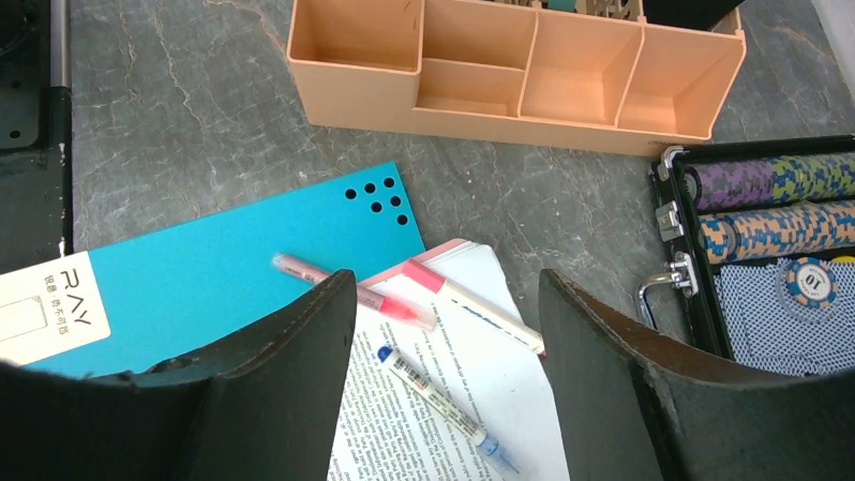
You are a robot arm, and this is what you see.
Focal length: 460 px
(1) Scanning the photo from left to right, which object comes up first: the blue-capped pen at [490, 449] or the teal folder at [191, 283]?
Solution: The teal folder.
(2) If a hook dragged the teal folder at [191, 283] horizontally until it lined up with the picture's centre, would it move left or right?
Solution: Right.
